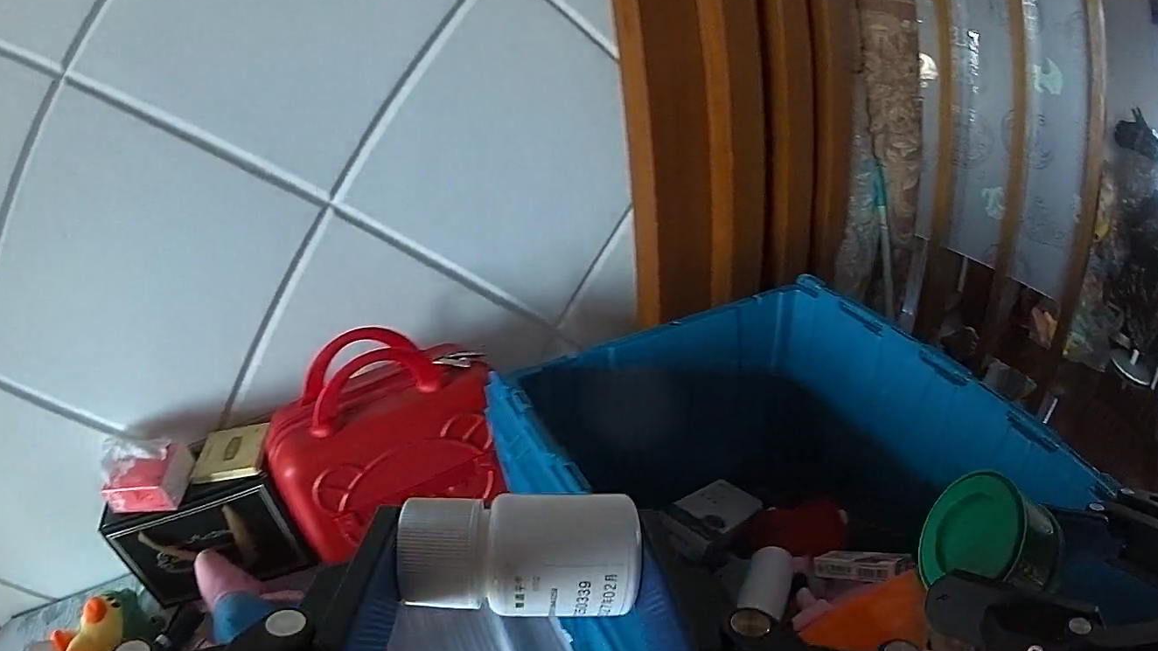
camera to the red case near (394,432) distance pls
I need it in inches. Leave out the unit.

23.4

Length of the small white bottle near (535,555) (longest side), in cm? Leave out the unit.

5.0

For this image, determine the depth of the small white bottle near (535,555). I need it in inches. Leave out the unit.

4.1

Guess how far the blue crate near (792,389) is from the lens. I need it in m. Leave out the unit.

0.617

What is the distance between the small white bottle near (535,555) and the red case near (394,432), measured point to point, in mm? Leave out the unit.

509

